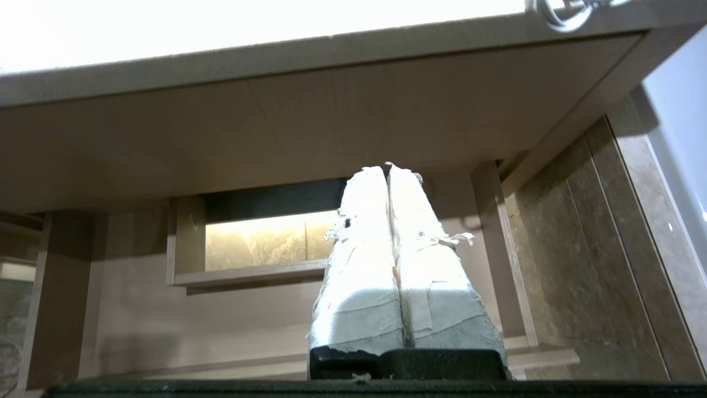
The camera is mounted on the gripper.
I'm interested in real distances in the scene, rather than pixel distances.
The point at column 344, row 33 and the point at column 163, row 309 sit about 75.5 centimeters from each other.
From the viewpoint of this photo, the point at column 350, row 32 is 28.3 centimeters away.
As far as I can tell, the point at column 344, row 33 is 28.2 centimeters from the camera.
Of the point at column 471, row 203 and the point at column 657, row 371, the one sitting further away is the point at column 471, row 203.
